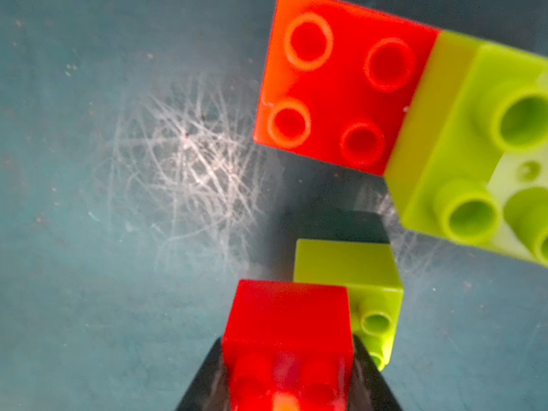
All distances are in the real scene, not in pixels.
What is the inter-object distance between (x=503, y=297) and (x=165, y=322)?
0.131 metres

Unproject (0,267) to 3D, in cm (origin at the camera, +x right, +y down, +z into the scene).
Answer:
(-11.3, 2.3, 13.6)

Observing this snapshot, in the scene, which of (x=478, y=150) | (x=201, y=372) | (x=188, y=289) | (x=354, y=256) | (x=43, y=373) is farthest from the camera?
(x=43, y=373)

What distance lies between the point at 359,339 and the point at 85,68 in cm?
10.8

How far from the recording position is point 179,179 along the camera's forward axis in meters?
0.106

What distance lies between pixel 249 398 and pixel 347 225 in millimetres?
55

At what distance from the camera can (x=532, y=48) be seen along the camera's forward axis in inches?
3.02

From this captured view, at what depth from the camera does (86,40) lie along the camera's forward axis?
0.087 m

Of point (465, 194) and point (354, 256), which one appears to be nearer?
point (465, 194)

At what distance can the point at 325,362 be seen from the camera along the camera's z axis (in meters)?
0.082

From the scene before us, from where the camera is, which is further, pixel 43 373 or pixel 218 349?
pixel 43 373

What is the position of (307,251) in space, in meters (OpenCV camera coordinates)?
(0.011, 0.014, 0.108)

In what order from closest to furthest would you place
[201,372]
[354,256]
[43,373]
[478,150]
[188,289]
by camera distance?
[478,150] → [201,372] → [354,256] → [188,289] → [43,373]

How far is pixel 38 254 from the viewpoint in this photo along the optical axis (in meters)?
0.130

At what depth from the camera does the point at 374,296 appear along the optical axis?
9.5 cm

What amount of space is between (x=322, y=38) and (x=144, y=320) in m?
0.129

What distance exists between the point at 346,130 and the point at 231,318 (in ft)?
0.175

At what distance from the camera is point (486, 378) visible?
139 mm

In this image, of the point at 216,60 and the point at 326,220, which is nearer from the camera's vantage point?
the point at 216,60

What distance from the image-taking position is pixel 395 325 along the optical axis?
0.322ft

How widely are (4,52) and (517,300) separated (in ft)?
0.600

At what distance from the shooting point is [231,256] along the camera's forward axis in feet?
0.395

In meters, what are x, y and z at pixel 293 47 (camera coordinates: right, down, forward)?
(0.004, -0.030, 0.062)
